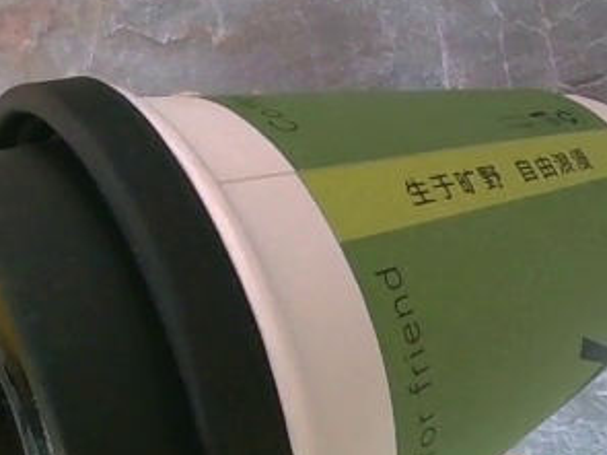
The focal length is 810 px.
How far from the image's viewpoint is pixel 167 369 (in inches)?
3.67

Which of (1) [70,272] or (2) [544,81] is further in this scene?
(2) [544,81]

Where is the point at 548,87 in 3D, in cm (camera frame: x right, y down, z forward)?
(5.8, -3.3, 18.4)

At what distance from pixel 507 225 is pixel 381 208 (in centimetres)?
2.3

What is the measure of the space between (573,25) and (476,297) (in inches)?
3.67

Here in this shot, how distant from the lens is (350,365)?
0.10 metres

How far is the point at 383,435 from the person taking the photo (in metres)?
0.10

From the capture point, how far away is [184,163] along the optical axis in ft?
0.32

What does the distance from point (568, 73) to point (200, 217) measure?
11.6 centimetres

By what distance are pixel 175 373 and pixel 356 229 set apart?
0.03 m

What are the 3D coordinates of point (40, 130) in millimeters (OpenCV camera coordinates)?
(-35, -13, 119)

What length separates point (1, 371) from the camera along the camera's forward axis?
12.3 cm

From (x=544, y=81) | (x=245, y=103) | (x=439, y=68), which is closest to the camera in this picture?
(x=245, y=103)

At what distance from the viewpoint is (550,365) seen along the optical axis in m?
0.12

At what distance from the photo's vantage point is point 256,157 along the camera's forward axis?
0.10 metres

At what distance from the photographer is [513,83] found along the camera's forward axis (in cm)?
19.3

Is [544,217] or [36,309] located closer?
[36,309]

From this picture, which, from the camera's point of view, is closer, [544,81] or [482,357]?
[482,357]

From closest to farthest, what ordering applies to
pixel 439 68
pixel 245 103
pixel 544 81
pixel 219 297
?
1. pixel 219 297
2. pixel 245 103
3. pixel 544 81
4. pixel 439 68

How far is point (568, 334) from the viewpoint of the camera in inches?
4.91

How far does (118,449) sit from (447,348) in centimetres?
4.2

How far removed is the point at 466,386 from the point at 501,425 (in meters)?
0.01

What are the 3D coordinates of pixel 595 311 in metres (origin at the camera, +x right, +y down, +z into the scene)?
(0.049, 0.014, 0.130)
